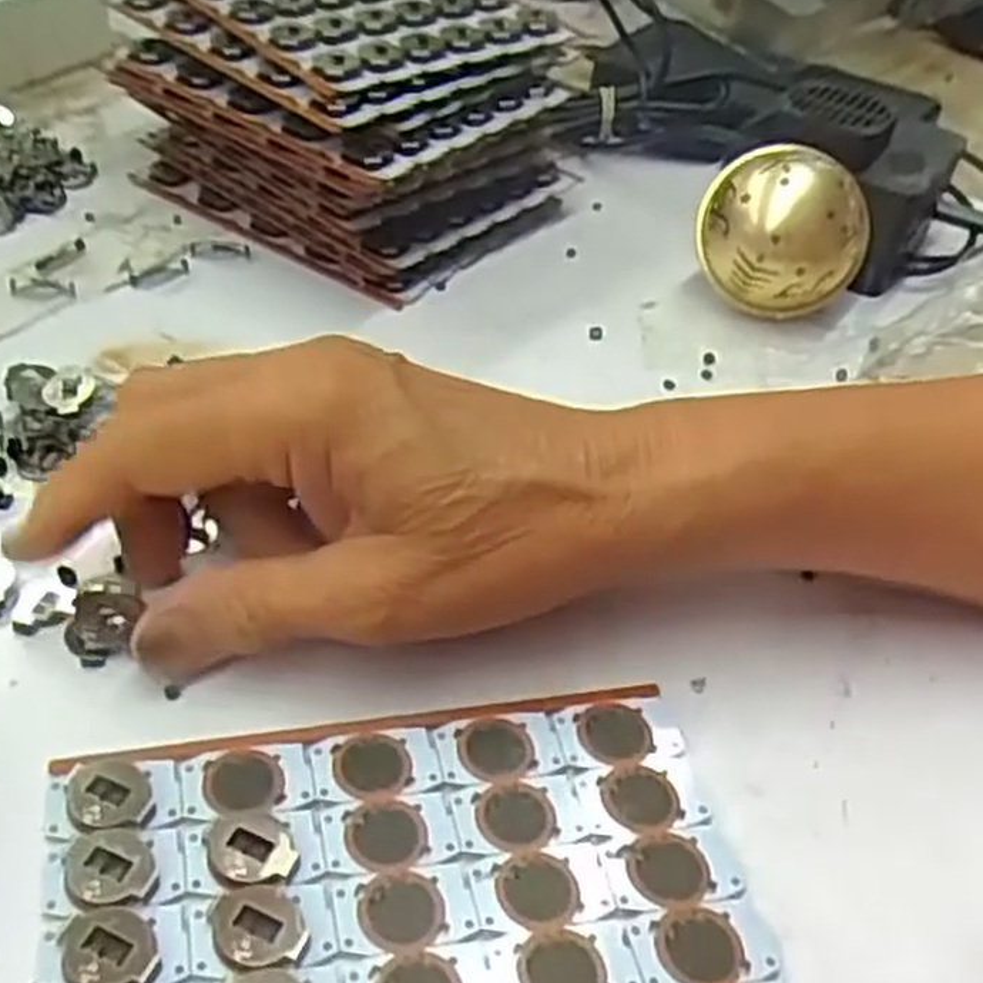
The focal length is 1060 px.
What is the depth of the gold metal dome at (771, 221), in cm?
39.4
